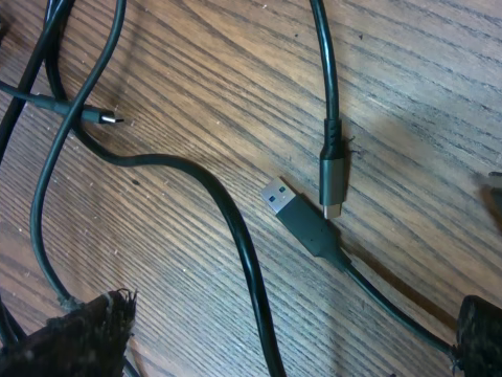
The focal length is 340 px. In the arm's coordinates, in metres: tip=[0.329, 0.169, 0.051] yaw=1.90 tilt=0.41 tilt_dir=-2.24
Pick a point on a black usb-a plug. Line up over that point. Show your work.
Black usb-a plug: at (300, 218)
Going straight down, the gripper lands at: (327, 257)
Offset right in the image ≈ -0.012 m
Offset up in the image ≈ 0.016 m
Image right, in the arm's axes = (cos(yaw), sin(yaw)) = (cos(1.90), sin(1.90)) = (-0.323, 0.946)
Image up, in the arm's axes = (-sin(yaw), cos(yaw)) = (-0.946, -0.323)
Move = offset right × image right + offset up × image up = -0.012 × (-0.323, 0.946) + 0.016 × (-0.946, -0.323) = (-0.011, -0.017) m
Target = tip + move = (0.329, 0.169) + (-0.011, -0.017) = (0.318, 0.152) m
Distance to move = √((-0.011)² + (-0.017)²) = 0.02025 m
Lined up before moving (within 0.02 m)? 0.02025 ≥ 0.02, so no
